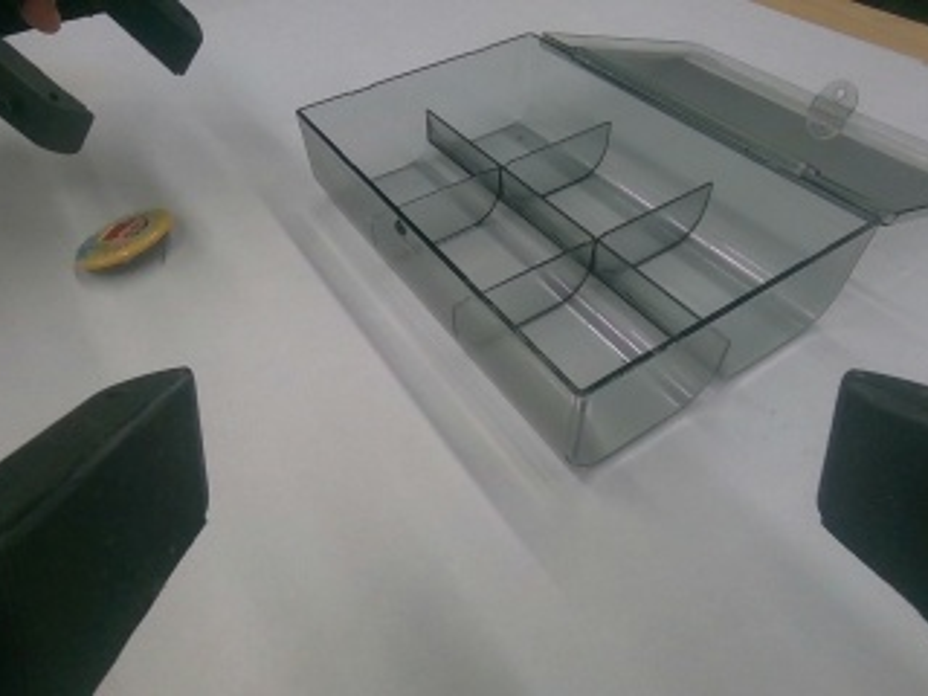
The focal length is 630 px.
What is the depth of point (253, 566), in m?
0.18
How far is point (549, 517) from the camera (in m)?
0.18
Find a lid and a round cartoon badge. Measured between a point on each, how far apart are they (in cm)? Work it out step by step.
Lid: at (885, 172), depth ~ 28.3 cm
Round cartoon badge: at (140, 230), depth ~ 27.0 cm
Difference across the image ~ 33.2 cm
Depth difference = 28.3 - 27.0 = 1.3 cm
Distance = sqrt(difference across the image**2 + depth difference**2) = sqrt(33.2**2 + 1.3**2) = 33.2 cm
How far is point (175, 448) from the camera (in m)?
0.08
